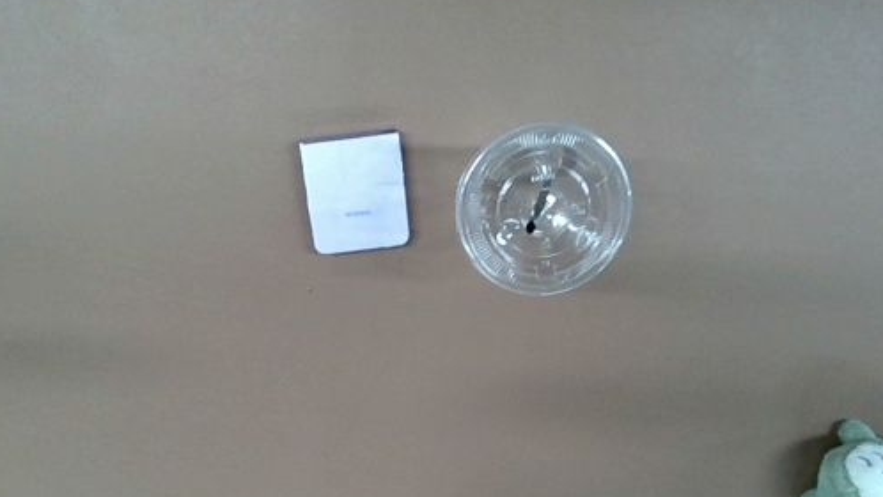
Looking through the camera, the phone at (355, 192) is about 52.2 cm away.
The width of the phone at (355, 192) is 7.7 cm.
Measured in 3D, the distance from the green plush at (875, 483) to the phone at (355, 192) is 46.1 cm.
